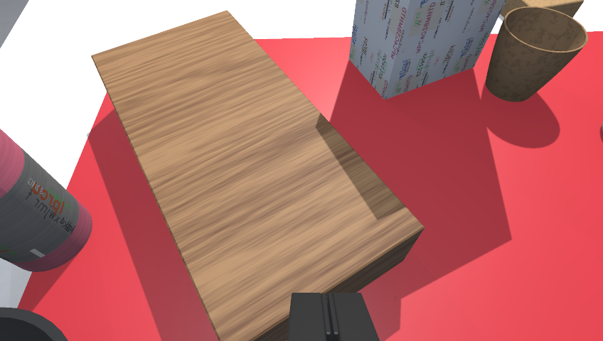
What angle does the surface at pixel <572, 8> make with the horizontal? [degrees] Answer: around 90 deg
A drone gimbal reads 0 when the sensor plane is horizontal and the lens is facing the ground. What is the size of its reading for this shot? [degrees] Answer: around 35 deg
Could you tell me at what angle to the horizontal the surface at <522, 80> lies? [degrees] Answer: around 79 deg
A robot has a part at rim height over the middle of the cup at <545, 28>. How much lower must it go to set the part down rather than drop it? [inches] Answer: around 1.9 in
